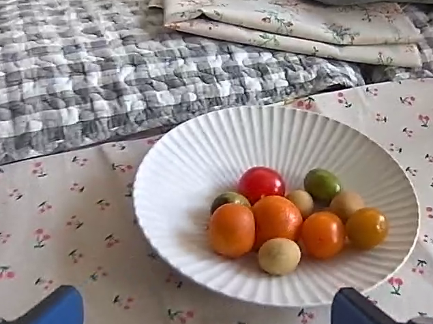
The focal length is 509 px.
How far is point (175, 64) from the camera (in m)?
0.507
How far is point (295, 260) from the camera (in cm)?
33.9
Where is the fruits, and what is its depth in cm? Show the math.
Location: (287, 217)
Opposite edges: (255, 223), (302, 219)
Size in the image = √((302 - 255)² + (223 - 219)²) = 47 px
True size ≈ 3.4 cm
Depth = focal length × true size / size in the image = 509 × 3.4 / 47 = 36.8 cm
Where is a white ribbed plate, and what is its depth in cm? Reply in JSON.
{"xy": [187, 182], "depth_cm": 40.7}
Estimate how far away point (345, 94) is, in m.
0.516
